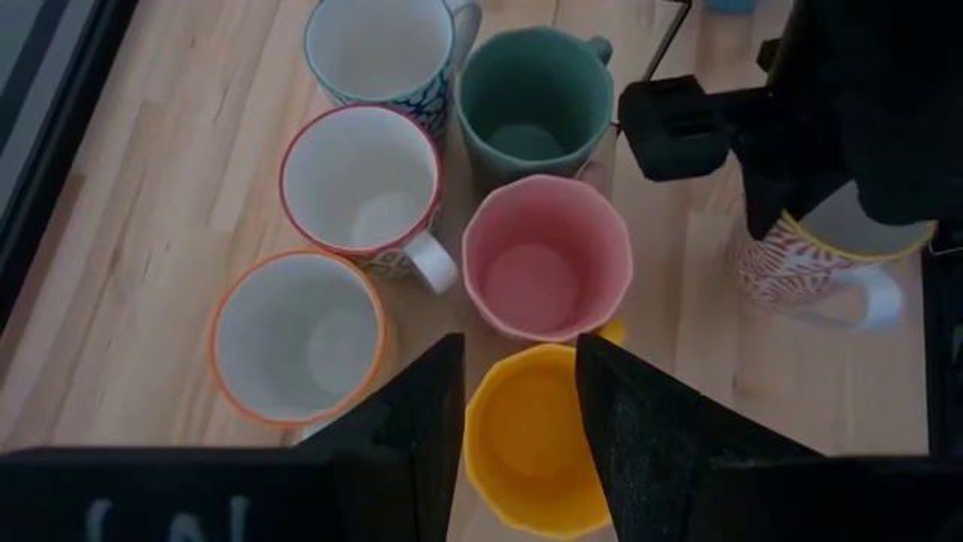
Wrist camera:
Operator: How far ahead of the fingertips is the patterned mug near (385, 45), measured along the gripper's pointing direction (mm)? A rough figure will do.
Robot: 209 mm
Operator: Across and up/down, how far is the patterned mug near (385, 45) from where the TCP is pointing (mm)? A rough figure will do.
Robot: left: 68 mm, up: 84 mm
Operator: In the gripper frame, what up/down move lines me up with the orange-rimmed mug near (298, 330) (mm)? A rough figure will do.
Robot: down: 77 mm
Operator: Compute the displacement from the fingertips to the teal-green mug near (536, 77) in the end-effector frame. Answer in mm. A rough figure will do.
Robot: right: 22 mm, up: 69 mm, forward: 243 mm
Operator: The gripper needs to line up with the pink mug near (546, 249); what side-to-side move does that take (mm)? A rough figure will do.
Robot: right: 33 mm
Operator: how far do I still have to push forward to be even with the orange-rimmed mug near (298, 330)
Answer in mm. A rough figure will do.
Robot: 170 mm
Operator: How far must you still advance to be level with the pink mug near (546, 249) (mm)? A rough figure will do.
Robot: 239 mm
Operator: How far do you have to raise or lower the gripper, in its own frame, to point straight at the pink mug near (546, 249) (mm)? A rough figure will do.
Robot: down: 46 mm
